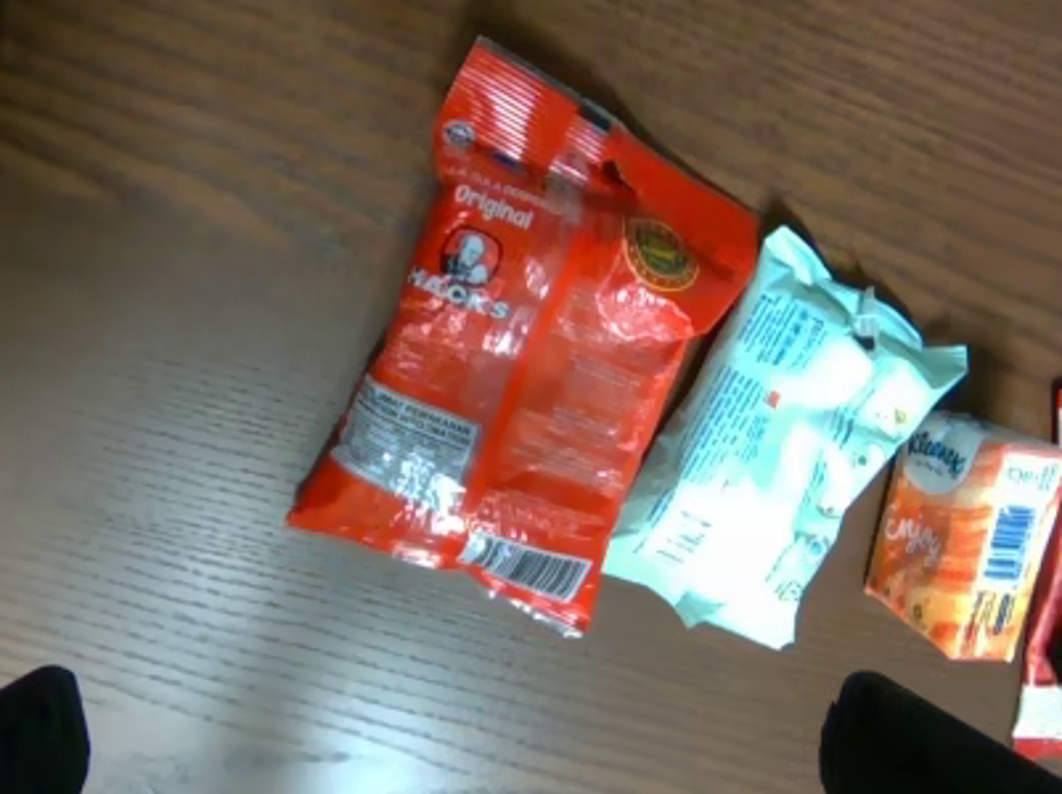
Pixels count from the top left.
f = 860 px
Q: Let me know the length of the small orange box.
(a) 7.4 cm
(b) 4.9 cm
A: (a)
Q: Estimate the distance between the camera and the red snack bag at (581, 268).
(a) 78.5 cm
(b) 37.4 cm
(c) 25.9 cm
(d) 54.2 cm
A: (c)
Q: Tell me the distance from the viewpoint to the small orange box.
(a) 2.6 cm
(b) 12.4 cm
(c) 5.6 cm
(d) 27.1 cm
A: (d)
